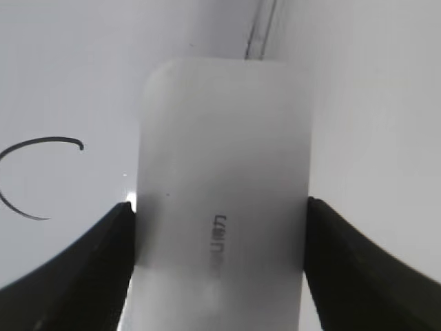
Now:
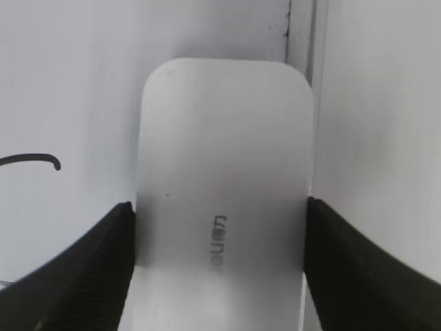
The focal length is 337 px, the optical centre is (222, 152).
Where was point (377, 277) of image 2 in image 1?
on the gripper
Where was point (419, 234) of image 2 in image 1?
hidden
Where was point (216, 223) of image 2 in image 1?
moved
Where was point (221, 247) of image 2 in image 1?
moved
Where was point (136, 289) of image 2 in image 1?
moved
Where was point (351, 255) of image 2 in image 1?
on the gripper
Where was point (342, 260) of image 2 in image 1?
on the gripper
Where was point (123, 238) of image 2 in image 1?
on the gripper
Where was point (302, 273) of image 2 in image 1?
on the gripper
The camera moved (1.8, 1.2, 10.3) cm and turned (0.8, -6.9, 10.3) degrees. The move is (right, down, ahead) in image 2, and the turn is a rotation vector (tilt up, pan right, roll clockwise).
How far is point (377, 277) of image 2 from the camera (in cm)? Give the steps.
In image 1: it moves with the camera, so can't triangulate
Depth ≈ 7.4 cm
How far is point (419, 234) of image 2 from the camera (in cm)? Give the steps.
In image 1: hidden, so can't triangulate
Depth ≈ 18.2 cm
